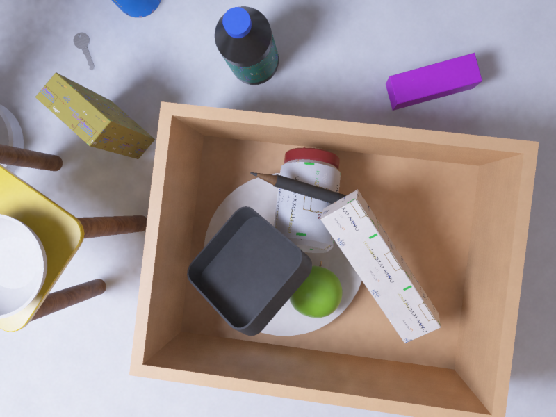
Prompt: The box at x=94, y=117 and the bottle at x=247, y=44: distance, in centimeters? No need to be exact. Say it as you would aloud.
Response: nineteen centimetres

Prompt: The marker at x=300, y=187 and the block at x=434, y=81: distance, in centimeters? No need to be exact. Say it as you would aloud.
Response: twenty-three centimetres

Prompt: Point x=278, y=317 and point x=42, y=1: distance, in centimeters? No need to be exact. Say it as you would aloud.
Response: fifty-six centimetres

